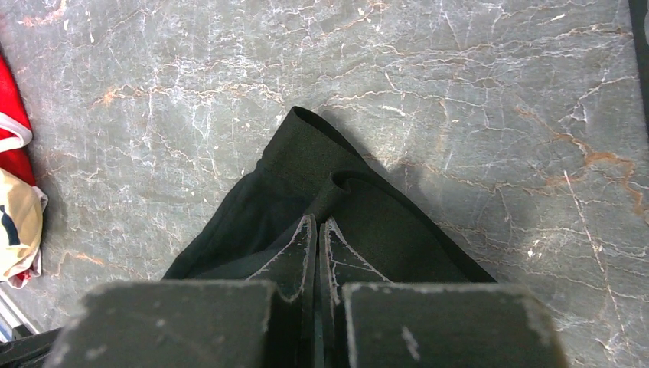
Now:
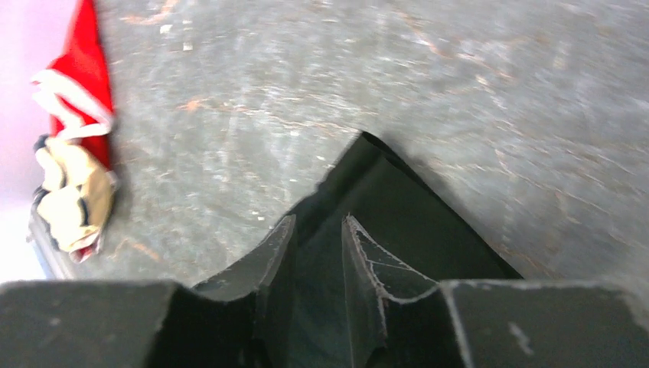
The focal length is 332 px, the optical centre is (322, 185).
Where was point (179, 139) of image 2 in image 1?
[102, 135]
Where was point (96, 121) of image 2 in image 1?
[11, 135]
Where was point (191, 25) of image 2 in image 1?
[93, 15]
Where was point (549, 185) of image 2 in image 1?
[432, 94]
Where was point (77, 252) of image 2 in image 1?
[15, 278]
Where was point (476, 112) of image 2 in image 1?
[362, 42]
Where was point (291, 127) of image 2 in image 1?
[206, 96]
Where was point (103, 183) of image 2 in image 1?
[29, 198]
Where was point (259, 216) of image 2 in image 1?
[192, 191]
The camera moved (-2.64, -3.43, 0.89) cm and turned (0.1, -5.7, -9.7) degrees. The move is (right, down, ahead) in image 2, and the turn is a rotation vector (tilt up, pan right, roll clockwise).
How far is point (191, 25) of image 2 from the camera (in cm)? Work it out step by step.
Same point in image 1: (93, 15)
Lens distortion: small
With the camera's turn undone = (93, 15) rotated by (-0.1, 5.7, 9.7) degrees = (168, -6)
Disparity in y = -6 - 25 = -31 px
Pixels from centre = -6 - 185 = -191 px
Depth = (focal length * move down - pixels from centre * move ahead) / disparity = (332 * (-3.43) - (-191) * 0.89) / (-31) = (-1138.76 - (-169.99)) / (-31) = -968.77 / (-31) = 31.3 cm
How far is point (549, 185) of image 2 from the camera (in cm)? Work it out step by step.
Same point in image 1: (432, 94)
Lens distortion: small
With the camera's turn undone = (432, 94) rotated by (-0.1, 5.7, 9.7) degrees = (484, 114)
Disparity in y = 114 - 185 = -71 px
Pixels from centre = 114 - 185 = -71 px
Depth = (focal length * move down - pixels from centre * move ahead) / disparity = (332 * (-3.43) - (-71) * 0.89) / (-71) = (-1138.76 - (-63.19)) / (-71) = -1075.57 / (-71) = 15.1 cm
